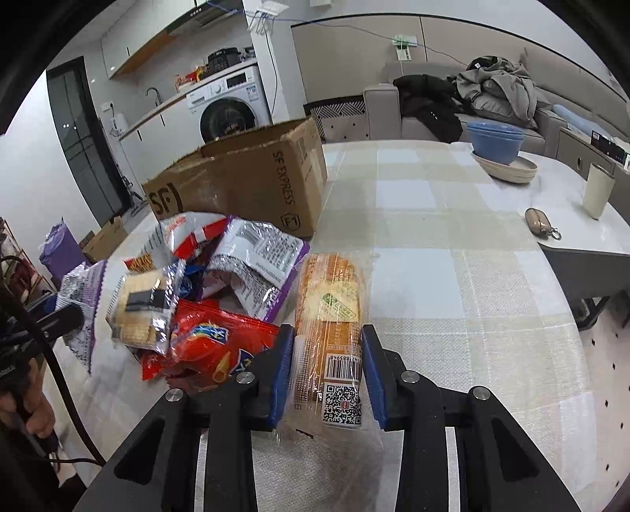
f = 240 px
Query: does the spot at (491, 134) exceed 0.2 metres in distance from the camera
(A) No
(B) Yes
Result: (B)
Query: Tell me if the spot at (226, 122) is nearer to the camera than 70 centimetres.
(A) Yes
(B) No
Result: (B)
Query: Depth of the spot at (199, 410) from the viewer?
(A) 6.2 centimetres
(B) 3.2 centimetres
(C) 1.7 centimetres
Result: (A)
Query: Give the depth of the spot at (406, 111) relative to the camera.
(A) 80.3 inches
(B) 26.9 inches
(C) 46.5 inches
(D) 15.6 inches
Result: (C)
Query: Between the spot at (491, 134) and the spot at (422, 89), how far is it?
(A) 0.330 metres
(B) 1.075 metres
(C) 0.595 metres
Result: (B)
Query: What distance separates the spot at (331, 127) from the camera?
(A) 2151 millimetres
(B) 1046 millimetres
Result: (A)
